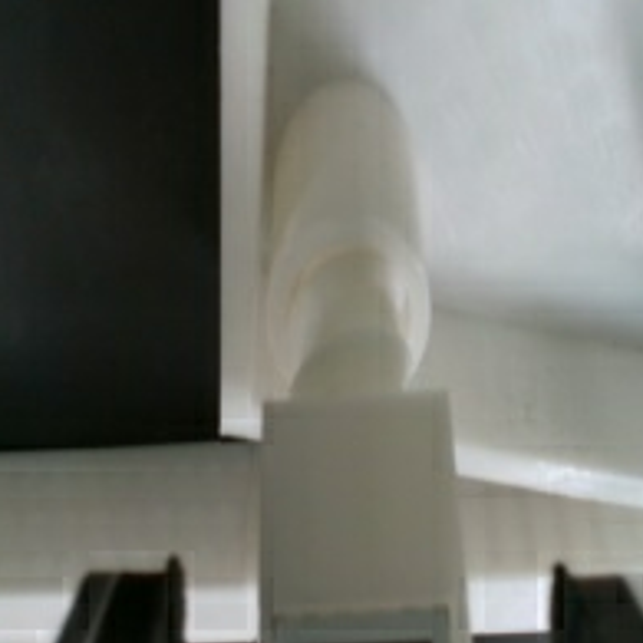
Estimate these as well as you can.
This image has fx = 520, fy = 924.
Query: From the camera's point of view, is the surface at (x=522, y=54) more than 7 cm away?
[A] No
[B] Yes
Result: B
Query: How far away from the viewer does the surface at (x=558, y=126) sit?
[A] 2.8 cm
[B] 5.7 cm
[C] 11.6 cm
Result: C
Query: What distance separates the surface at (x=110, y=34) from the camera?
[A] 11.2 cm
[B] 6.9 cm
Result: A
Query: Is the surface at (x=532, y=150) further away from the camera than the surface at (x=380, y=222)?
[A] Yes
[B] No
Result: A
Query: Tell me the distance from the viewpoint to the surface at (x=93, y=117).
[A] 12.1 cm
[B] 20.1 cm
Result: A
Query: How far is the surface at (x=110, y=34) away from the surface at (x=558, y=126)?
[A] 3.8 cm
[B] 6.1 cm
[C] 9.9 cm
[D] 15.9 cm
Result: C
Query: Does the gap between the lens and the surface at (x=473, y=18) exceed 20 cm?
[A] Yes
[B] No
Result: B
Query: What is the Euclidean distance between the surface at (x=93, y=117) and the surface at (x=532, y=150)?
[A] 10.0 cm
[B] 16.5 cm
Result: A
